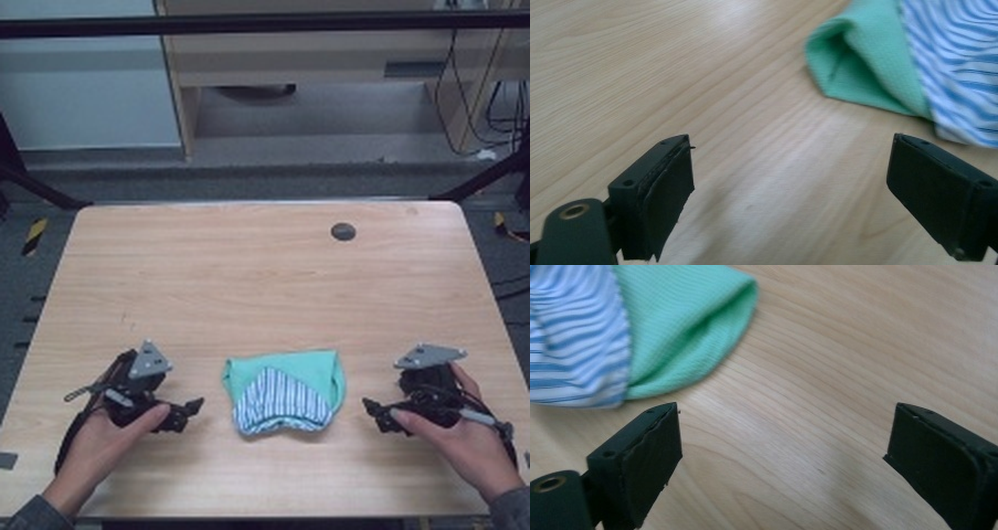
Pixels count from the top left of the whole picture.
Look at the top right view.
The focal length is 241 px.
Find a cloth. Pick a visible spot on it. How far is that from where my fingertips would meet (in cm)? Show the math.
Where the fingertips would meet: pixel (784, 148), depth ≈ 11.4 cm
Cloth: pixel (883, 61), depth ≈ 14.3 cm
Ahead = object depth - fingertip depth = 14.3 - 11.4 = 2.9 cm
Right of the fingertips ≈ 6.2 cm
Down from the fingertips ≈ -5.0 cm
Distance = √(ahead² + right² + down²) = √(2.9² + 6.2² + (-5.0)²) = 8.5 cm
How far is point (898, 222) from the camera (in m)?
0.122
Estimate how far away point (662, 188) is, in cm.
7.2
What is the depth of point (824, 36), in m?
0.151
